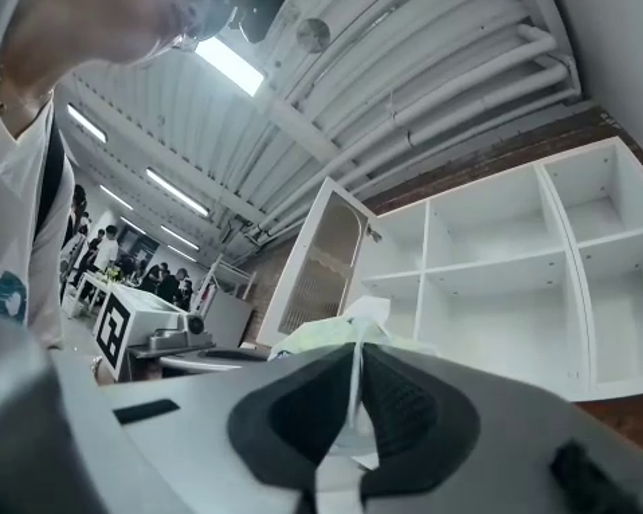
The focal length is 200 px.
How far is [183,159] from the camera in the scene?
8.935 feet

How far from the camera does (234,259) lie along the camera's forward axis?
483.3 centimetres

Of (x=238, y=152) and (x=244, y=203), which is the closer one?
(x=238, y=152)

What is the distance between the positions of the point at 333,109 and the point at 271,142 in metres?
0.825

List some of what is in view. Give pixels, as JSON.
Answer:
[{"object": "film", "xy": [356, 373]}]

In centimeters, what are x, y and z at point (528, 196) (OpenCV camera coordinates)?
(71.8, -21.0, 47.1)

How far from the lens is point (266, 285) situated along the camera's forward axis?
265.9 cm

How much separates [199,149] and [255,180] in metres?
0.912

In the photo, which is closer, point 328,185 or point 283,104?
point 328,185

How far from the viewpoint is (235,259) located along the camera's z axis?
15.734ft

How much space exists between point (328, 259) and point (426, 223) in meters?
0.379

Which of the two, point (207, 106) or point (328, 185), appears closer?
point (328, 185)

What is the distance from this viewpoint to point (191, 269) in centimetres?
554.5

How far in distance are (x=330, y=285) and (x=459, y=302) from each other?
0.490 metres

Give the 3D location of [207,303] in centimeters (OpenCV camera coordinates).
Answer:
(-130.9, 53.5, 221.7)

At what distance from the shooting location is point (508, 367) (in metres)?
0.414

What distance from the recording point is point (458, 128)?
2.902 feet

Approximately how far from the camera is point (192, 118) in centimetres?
196.4
